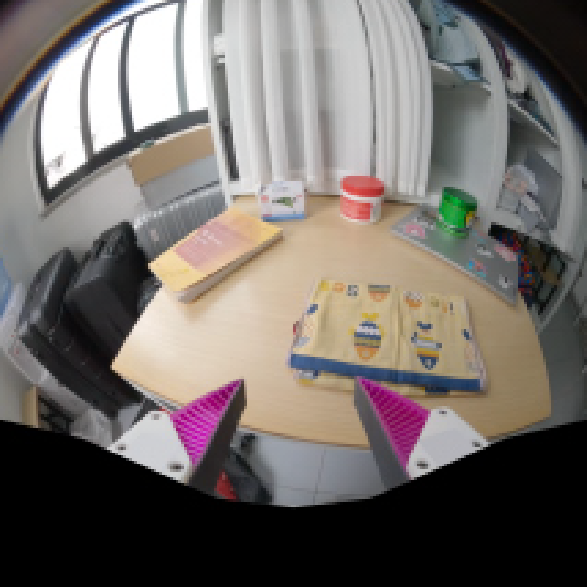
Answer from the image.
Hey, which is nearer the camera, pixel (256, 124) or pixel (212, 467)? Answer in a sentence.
Comparing pixel (256, 124) with pixel (212, 467), the nearer to the camera is pixel (212, 467).
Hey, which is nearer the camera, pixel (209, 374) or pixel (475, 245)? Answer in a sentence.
Comparing pixel (209, 374) with pixel (475, 245), the nearer to the camera is pixel (209, 374).
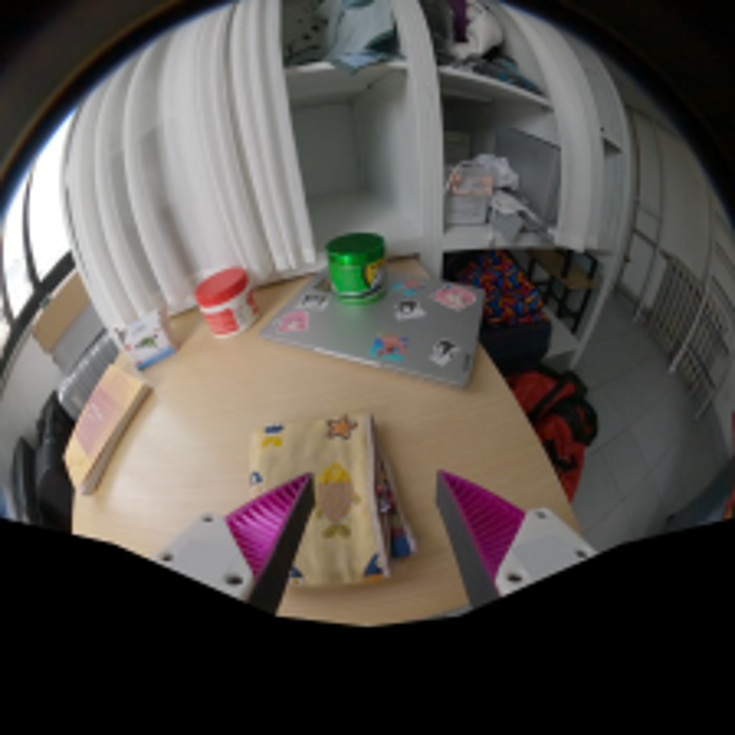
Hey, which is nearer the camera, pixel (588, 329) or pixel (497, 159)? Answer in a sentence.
Comparing pixel (588, 329) with pixel (497, 159), the nearer to the camera is pixel (497, 159).
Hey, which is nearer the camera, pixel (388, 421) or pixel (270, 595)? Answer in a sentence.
Comparing pixel (388, 421) with pixel (270, 595), the nearer to the camera is pixel (270, 595).
